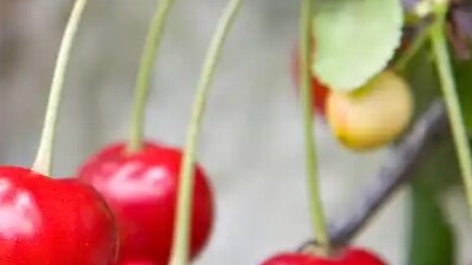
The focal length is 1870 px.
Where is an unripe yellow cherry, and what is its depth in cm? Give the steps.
Location: (371, 113)
Opposite edges: (332, 131), (410, 94)
Size in the image = sqrt((410 - 332)^2 + (131 - 94)^2) = 86 px
True size: about 1.0 cm
Depth = focal length * true size / size in the image = 1870 * 1.0 / 86 = 21.7 cm
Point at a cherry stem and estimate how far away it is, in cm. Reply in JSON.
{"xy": [471, 197], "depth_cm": 21.2}
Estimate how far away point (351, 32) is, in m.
0.217
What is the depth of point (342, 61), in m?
0.215
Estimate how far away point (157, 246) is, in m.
0.223
